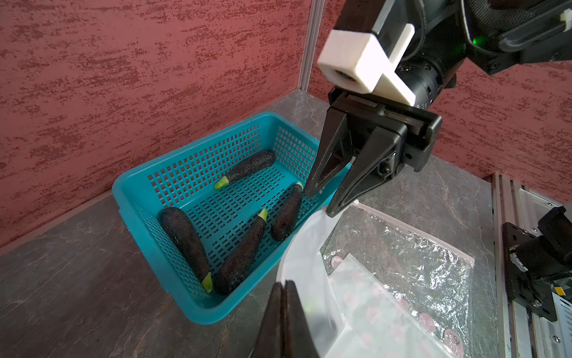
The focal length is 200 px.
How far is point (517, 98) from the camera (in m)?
0.529
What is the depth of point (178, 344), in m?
0.277
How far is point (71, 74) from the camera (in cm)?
30.3
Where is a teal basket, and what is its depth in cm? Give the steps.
Location: (173, 180)
Opposite edges: (151, 268), (291, 122)
Size in pixels = √((291 - 151)² + (268 - 122)²) = 202 px
Actual size ≈ 36.3 cm
Distance = focal length × actual size / size in pixels = 200 × 36.3 / 202 = 35.9 cm
